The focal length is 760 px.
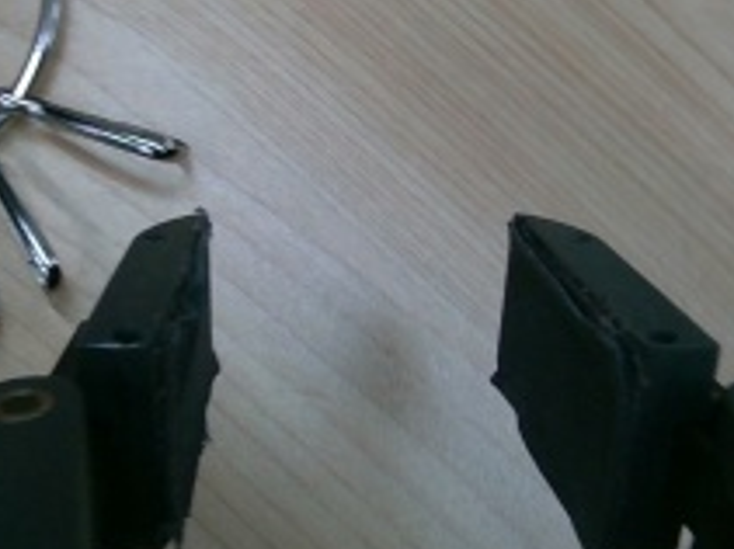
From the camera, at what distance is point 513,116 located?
15.9cm

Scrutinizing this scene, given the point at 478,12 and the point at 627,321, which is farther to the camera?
the point at 478,12

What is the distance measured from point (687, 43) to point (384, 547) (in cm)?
12.4

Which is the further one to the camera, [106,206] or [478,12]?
[478,12]

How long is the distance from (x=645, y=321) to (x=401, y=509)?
3.04 inches

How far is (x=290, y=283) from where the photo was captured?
14.5 cm

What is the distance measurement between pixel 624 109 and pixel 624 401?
10.5 centimetres

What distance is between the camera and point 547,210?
15.7cm

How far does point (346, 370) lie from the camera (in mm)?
144

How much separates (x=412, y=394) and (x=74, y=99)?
0.087 metres

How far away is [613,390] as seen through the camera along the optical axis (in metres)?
0.076

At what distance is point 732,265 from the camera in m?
0.161

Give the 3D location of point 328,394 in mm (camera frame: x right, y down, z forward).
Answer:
(-7, 22, 142)

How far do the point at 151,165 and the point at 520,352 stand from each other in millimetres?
82

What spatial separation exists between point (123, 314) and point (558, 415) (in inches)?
1.96

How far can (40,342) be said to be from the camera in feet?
0.439

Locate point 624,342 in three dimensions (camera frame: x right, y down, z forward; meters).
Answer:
(0.024, 0.006, 0.076)

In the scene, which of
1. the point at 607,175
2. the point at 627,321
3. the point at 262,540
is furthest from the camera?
the point at 607,175

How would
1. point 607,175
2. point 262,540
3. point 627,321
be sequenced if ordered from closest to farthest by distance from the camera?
point 627,321 → point 262,540 → point 607,175

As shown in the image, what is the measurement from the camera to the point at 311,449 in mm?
140

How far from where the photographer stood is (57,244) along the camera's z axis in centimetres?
13.8

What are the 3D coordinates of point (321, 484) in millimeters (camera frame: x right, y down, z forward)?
(-8, 38, 139)
